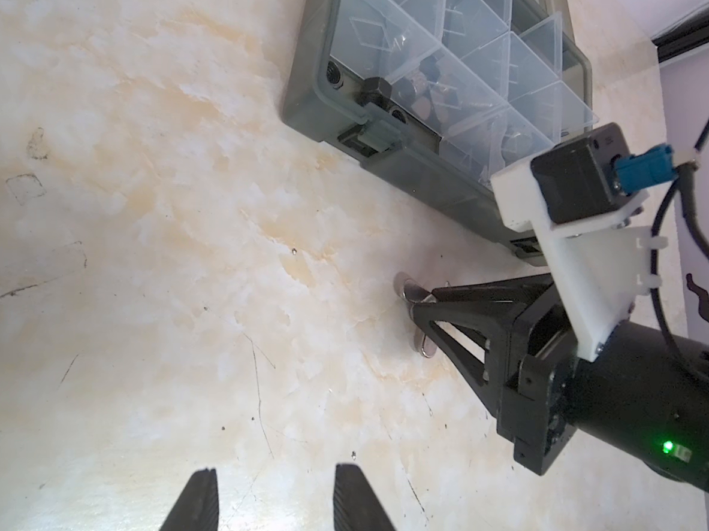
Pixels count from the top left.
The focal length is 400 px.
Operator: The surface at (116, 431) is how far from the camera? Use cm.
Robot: It's about 16.4 cm away.
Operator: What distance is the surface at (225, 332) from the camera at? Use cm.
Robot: 20.6 cm or so.
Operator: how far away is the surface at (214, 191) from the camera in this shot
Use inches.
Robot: The camera is 8.3 in from the surface at (214, 191).
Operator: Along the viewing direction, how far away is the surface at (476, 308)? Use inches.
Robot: About 9.9 in.
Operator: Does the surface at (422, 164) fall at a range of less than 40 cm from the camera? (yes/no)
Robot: Yes.
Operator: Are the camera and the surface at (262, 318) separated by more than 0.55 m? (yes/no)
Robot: No.
